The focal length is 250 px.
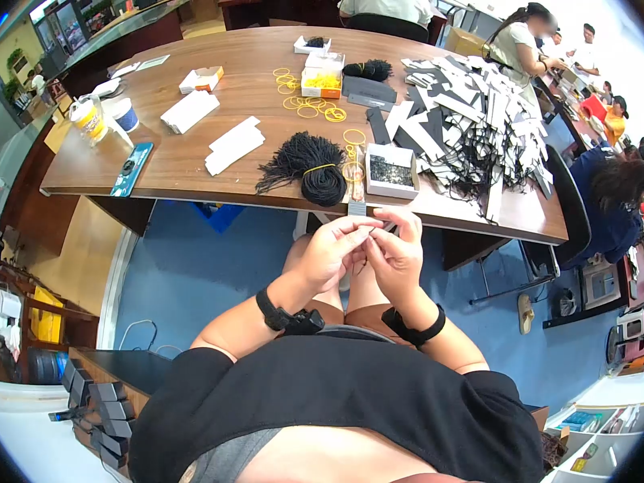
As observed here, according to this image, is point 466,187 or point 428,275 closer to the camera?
point 466,187

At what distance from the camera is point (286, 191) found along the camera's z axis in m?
0.441

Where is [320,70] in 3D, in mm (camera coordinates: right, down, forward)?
(-2, -469, 568)

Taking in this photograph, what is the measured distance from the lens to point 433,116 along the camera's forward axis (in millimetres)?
472

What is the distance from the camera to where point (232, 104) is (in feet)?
1.758

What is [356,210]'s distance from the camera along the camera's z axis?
16.96 inches

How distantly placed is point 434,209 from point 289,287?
0.318 m

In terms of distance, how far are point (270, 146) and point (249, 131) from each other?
0.221 feet

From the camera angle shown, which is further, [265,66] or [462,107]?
[265,66]

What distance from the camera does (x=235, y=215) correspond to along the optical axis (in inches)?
42.74

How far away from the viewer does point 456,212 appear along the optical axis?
45.3cm

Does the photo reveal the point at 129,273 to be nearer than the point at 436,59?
No

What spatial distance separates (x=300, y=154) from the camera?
441 millimetres

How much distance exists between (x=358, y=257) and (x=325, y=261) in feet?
0.250

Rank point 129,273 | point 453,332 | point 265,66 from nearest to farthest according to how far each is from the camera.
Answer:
point 453,332 → point 265,66 → point 129,273

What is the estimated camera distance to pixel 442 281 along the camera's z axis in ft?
3.920

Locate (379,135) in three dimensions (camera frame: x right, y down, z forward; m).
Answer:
(0.127, -0.229, 0.497)

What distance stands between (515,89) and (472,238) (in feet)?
2.691

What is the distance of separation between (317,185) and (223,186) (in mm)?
186

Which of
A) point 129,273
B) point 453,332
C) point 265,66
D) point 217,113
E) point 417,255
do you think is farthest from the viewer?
point 129,273

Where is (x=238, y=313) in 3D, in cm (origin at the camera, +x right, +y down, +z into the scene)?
(-11.9, 10.4, 33.2)

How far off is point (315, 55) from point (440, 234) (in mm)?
1037

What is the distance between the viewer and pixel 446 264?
120.8cm
